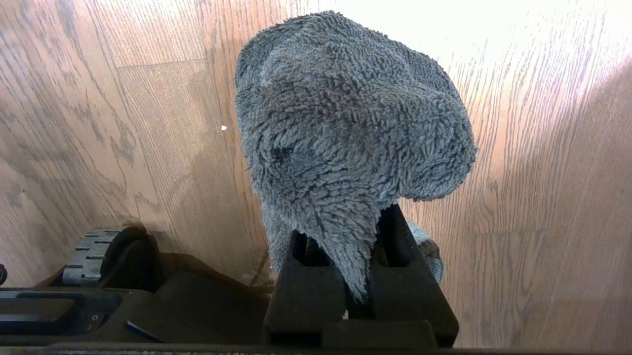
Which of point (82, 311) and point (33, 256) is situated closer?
point (82, 311)

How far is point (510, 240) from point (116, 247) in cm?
62.1

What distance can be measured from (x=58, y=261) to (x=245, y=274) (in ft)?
1.106

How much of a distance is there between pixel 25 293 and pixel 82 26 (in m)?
0.333

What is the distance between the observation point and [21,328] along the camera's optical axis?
0.330m

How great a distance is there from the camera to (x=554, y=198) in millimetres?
503

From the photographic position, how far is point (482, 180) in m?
0.491

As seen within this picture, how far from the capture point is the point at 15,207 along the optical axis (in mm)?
521

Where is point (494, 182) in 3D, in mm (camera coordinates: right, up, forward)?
(277, -3, 493)

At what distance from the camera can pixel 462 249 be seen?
21.40 inches

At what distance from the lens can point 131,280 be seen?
470 millimetres

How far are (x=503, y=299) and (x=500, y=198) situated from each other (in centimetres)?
21.6

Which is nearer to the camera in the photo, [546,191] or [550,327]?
[546,191]

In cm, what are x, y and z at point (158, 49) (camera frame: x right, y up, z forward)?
(-20.6, 17.2, 41.1)

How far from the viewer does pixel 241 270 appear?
56.0cm

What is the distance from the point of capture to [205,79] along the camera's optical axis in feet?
1.401

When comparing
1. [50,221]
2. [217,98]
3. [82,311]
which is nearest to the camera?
[82,311]
